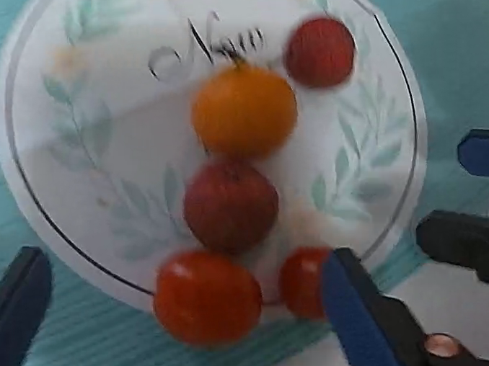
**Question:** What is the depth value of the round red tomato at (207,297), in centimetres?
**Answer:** Around 13.5 centimetres.

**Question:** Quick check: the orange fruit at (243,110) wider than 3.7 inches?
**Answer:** Nope.

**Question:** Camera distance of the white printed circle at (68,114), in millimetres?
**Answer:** Around 183 millimetres.

